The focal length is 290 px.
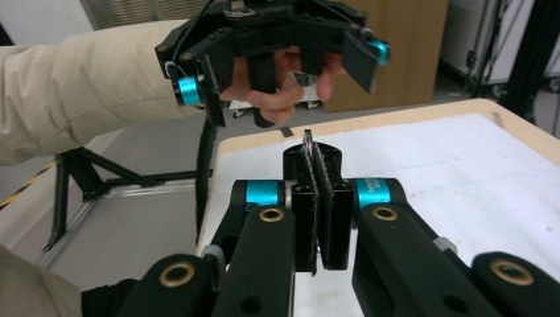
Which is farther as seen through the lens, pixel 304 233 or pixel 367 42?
pixel 367 42

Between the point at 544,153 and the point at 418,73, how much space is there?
166.7 centimetres

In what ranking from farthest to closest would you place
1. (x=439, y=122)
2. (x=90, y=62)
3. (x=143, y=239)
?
(x=143, y=239), (x=439, y=122), (x=90, y=62)

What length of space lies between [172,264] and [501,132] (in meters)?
0.590

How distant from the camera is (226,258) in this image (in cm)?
7.5

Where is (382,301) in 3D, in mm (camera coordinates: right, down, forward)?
(24, 33, 65)

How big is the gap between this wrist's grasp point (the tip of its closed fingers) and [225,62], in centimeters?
12.0

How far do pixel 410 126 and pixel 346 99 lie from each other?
152.3cm

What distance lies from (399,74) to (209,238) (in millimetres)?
1896

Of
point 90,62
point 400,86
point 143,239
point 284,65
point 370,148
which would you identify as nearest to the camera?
point 284,65

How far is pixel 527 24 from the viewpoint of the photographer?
1108mm

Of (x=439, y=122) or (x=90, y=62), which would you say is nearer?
(x=90, y=62)

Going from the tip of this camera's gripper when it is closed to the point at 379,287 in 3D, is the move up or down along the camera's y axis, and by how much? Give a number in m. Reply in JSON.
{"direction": "down", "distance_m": 0.023}

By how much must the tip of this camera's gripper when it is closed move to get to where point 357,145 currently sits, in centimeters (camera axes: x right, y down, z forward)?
(13.1, -2.8, 40.6)

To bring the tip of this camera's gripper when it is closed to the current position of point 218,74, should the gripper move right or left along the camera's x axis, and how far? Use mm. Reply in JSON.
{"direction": "left", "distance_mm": 50}

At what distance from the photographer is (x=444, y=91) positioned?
6.920 ft

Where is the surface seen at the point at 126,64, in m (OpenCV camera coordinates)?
(-0.155, -0.095, 0.287)

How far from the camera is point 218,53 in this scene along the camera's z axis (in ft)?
0.619

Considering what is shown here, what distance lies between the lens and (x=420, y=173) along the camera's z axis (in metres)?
0.432

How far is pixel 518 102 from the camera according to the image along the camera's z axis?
48.30 inches

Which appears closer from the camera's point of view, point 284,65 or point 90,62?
point 284,65

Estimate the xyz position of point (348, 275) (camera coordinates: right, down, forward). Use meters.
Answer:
(0.075, 0.128, 0.312)

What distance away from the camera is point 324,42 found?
0.206 metres

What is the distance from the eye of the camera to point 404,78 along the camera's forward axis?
1936 mm

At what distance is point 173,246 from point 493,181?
121.1 centimetres

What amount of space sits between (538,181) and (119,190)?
5.803ft

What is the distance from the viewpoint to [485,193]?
380 millimetres
